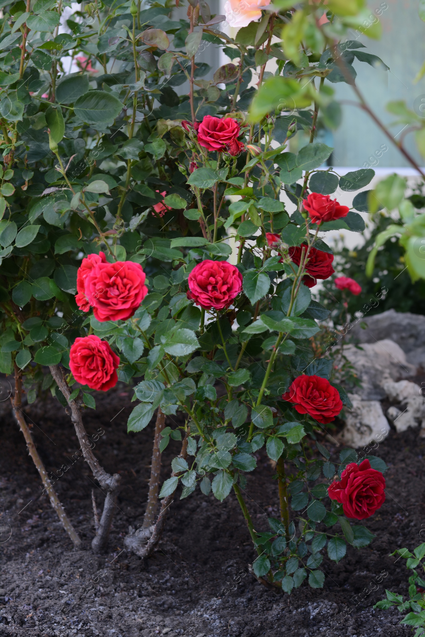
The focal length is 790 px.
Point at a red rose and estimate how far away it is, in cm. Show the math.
Position in the image: (115, 289)
Endpoints: (93, 311), (141, 266)
Size in the image = √((141 - 93)² + (311 - 266)²) = 66 px
Physical size ≈ 7.0 cm
Distance from the camera = focal length · physical size / size in the image = 790 · 7.0 / 66 = 83.8 cm
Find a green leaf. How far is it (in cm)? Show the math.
Position in the image: (278, 97)
Endpoints: (250, 106), (305, 90)
Size in the image = √((305 - 250)² + (106 - 90)²) = 57 px
Physical size ≈ 4.7 cm
Distance from the camera = focal length · physical size / size in the image = 790 · 4.7 / 57 = 65.1 cm
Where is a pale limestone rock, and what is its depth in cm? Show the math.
Position in the image: (364, 423)
Endpoints: (354, 448), (373, 400)
Size in the image = √((373 - 354)² + (448 - 400)²) = 52 px
Physical size ≈ 10.0 cm
Distance from the camera = focal length · physical size / size in the image = 790 · 10.0 / 52 = 151.9 cm
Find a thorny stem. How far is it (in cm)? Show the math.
Position in the image: (38, 459)
Endpoints: (15, 362), (76, 547)
Size in the image = √((76 - 15)² + (547 - 362)²) = 195 px
Physical size ≈ 29.3 cm
Distance from the camera = focal length · physical size / size in the image = 790 · 29.3 / 195 = 118.7 cm
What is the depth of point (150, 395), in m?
0.91
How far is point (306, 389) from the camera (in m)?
0.93
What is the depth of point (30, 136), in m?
1.03
